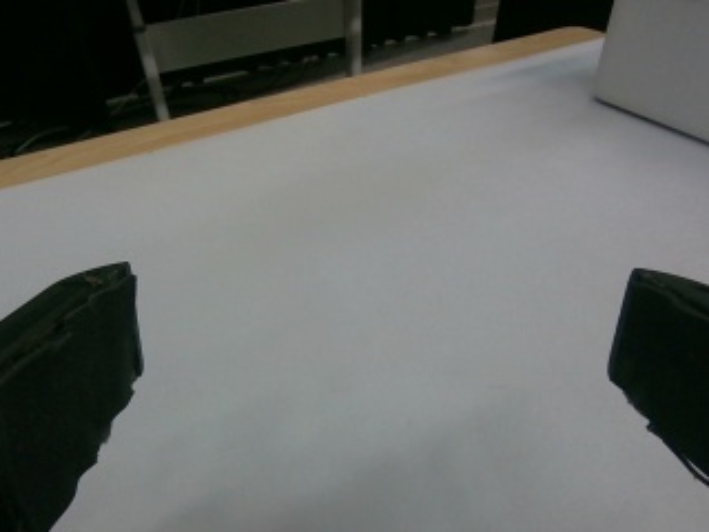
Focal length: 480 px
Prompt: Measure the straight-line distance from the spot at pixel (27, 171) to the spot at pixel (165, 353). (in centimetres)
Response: Roughly 27.1 centimetres.

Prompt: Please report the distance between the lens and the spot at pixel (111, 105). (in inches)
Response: It's about 72.8 inches away.

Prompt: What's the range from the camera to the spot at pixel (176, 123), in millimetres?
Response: 460 millimetres, roughly.

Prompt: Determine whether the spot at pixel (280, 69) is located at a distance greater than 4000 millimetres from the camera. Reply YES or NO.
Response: NO.

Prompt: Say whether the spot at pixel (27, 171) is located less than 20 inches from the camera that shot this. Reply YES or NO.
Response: YES.

